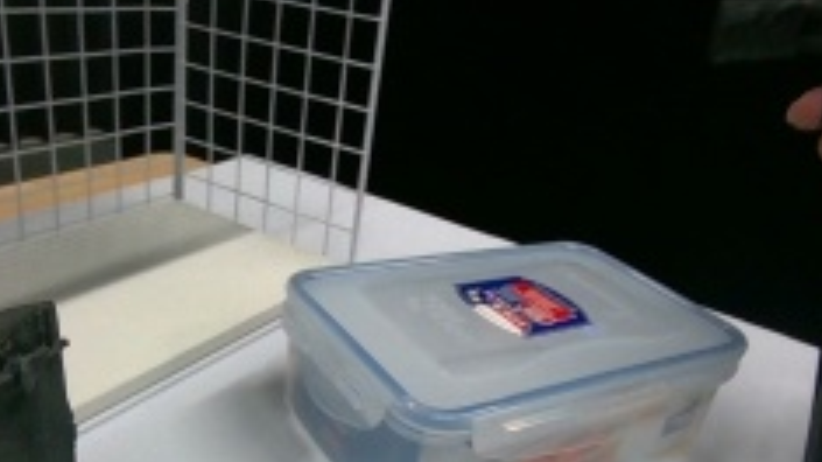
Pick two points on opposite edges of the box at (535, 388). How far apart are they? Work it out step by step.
Actual size ≈ 19.8 cm
Endpoints: (296, 413), (738, 367)
Size in the image = √((738 − 296)² + (413 − 367)²) = 444 px
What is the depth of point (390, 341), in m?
0.30
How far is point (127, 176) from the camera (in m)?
0.63
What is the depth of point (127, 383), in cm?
34.8
